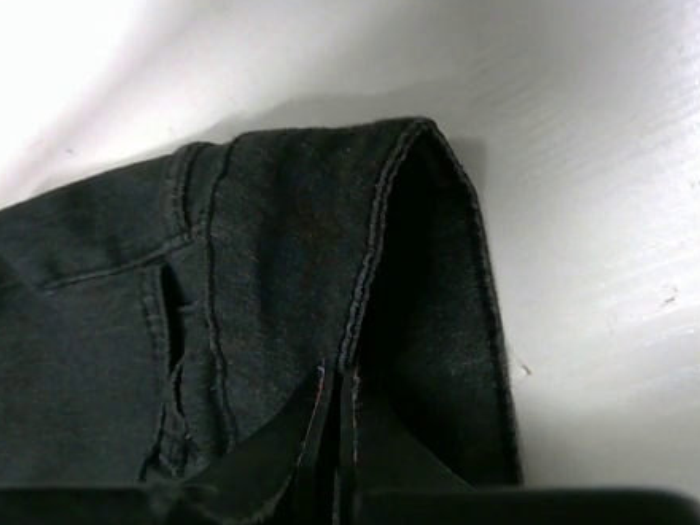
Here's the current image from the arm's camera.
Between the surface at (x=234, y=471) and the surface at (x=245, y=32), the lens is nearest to the surface at (x=234, y=471).
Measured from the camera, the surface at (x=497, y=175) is 15.7 centimetres away.
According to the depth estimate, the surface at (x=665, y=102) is 13.4 centimetres from the camera.
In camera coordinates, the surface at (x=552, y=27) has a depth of 14.7 centimetres.
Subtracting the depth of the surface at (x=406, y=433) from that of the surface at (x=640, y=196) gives 4.1 centimetres.
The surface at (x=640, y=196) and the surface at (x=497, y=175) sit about 3.4 centimetres from each other.
